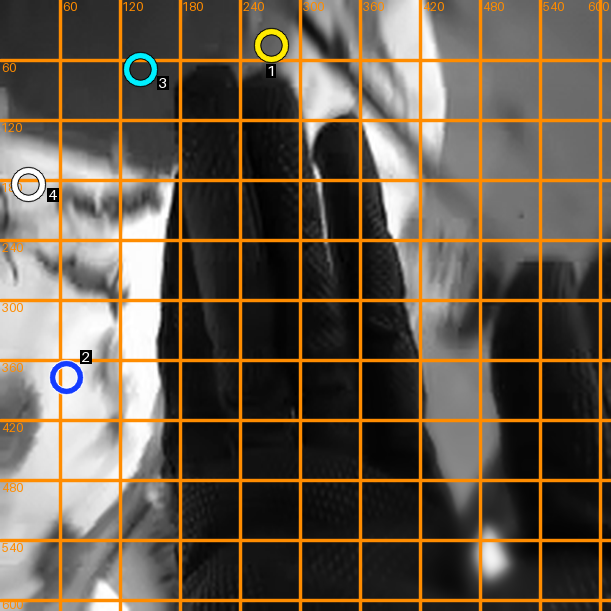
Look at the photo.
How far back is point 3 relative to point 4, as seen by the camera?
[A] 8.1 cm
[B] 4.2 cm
B
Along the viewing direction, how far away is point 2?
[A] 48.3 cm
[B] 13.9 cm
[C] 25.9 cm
C
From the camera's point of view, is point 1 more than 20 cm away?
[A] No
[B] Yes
B
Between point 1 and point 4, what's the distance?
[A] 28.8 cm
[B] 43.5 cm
A
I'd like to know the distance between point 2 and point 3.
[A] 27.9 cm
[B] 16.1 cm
B
